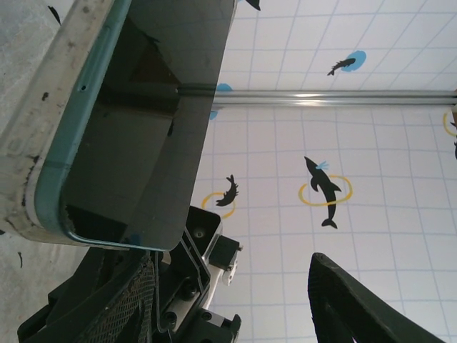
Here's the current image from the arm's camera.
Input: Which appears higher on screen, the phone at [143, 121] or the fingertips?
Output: the phone at [143, 121]
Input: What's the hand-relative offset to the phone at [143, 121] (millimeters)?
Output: left 28; up 47; forward 16
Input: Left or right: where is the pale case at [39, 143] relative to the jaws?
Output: left
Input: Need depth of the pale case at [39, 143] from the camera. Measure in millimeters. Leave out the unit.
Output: 62
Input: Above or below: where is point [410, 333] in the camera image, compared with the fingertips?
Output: below
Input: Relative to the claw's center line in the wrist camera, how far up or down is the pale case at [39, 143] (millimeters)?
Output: up 50
